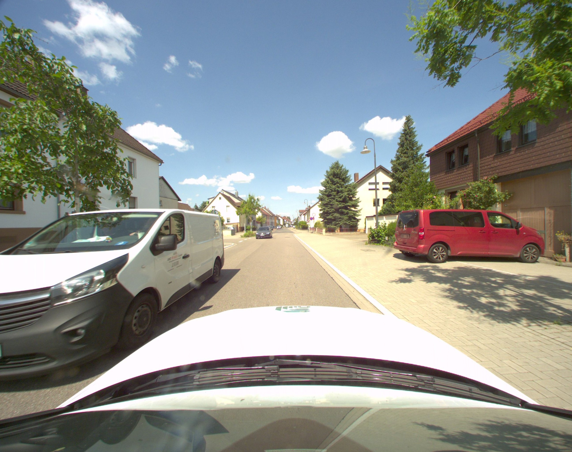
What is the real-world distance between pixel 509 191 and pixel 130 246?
47.1 ft

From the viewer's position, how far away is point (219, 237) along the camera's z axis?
6238mm

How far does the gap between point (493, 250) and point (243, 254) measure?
10.8 meters

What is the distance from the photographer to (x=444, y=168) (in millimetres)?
13558

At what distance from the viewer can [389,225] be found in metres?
13.3

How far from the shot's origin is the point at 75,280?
2573 mm

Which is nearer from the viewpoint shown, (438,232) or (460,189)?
(438,232)

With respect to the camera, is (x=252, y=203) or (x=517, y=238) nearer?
(x=517, y=238)

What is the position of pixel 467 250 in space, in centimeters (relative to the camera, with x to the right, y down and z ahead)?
(615, 89, 739)

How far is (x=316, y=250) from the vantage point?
1311 centimetres

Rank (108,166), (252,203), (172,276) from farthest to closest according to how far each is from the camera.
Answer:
1. (252,203)
2. (108,166)
3. (172,276)

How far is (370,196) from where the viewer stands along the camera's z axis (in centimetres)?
3622

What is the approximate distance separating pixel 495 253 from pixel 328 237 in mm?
18579

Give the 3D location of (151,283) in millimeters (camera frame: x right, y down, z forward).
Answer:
(-2004, 836, 3106)

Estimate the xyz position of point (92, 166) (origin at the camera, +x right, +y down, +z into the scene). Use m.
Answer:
(-5.30, -1.54, 5.74)

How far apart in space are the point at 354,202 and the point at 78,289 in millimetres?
30819

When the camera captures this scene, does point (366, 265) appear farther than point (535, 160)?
No

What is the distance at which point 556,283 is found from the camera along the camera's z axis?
4676 mm

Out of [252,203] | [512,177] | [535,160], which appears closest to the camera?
[535,160]

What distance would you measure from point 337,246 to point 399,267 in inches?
294

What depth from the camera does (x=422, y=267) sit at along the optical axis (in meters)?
6.86

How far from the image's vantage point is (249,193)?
35.2 metres

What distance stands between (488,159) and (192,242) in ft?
45.3
